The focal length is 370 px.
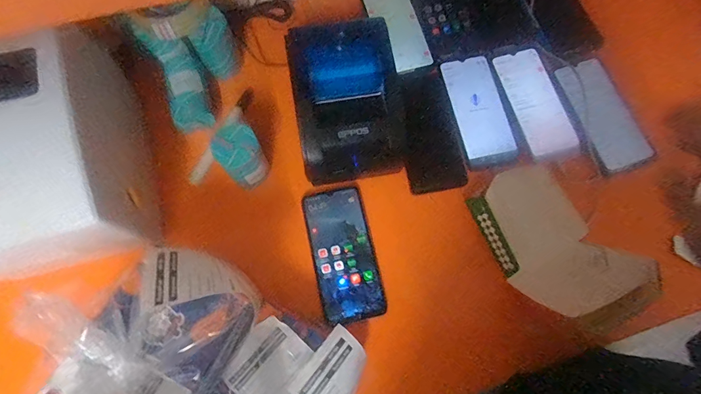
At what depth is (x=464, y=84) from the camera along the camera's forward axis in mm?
490

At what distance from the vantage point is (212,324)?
32.3cm

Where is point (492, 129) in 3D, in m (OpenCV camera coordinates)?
(0.186, -0.088, 0.481)

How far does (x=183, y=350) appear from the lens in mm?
312

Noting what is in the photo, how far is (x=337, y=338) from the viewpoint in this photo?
1.222ft

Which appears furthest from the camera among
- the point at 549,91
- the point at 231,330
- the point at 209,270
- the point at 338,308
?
the point at 549,91

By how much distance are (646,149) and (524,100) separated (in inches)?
5.81

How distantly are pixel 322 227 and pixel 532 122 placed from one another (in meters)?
0.30

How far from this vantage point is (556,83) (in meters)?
0.48

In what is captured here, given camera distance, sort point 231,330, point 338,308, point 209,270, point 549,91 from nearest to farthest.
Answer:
point 231,330, point 209,270, point 338,308, point 549,91

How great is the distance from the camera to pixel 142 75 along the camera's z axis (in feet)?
1.48

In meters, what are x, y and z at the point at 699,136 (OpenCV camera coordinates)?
(0.541, -0.094, 0.570)

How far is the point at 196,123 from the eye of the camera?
0.47 metres

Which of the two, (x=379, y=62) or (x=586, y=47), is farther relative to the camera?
(x=586, y=47)

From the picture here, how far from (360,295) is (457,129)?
0.25 meters

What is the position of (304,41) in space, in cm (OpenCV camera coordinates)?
(-5.5, -18.7, 44.1)

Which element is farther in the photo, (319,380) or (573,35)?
(573,35)

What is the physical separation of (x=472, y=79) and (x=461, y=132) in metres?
0.08

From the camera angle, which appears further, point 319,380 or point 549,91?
point 549,91

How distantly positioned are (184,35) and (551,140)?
1.551 feet

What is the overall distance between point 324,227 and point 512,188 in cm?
23.8

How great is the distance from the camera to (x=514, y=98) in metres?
0.49

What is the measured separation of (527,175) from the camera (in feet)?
1.47
